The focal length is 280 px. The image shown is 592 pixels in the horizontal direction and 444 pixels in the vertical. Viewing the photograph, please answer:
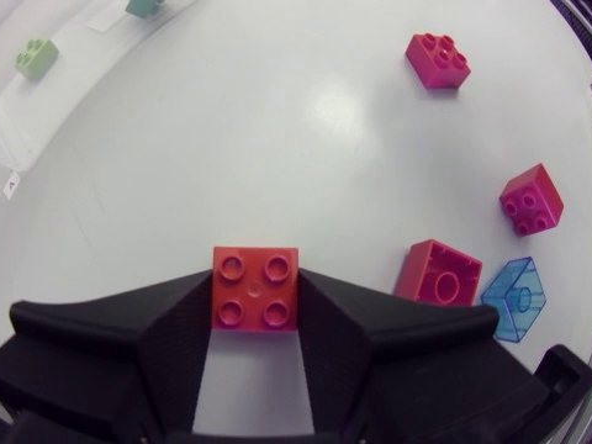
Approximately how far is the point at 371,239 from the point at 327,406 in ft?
0.26

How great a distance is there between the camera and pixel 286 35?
0.15m

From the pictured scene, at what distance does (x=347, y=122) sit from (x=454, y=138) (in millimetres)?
69

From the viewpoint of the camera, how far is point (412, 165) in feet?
0.45

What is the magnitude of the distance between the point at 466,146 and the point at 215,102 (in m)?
0.15

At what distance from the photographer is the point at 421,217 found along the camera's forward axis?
13.0 centimetres

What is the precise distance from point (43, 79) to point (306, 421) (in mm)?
296

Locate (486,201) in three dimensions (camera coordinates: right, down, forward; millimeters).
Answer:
(112, -9, 136)

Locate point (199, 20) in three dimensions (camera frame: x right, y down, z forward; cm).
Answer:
(-6.3, -14.2, 15.0)

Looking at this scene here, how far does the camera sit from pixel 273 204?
0.13m

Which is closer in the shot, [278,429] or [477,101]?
[278,429]

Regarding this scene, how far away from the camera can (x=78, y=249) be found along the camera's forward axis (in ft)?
0.37

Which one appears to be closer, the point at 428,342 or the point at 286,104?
the point at 428,342

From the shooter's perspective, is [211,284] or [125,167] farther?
[125,167]

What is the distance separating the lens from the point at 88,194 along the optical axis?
12.0 cm

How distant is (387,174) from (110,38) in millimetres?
218

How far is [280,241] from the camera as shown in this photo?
0.12 m

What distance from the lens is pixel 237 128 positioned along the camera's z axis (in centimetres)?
13.3

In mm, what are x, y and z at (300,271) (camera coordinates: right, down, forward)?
(2, 17, 97)

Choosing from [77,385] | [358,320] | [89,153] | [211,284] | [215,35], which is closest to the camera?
[77,385]

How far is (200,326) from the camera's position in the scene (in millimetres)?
79

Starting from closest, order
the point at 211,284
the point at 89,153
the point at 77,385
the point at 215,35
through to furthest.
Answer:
the point at 77,385
the point at 211,284
the point at 89,153
the point at 215,35

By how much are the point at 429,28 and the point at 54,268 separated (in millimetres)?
305
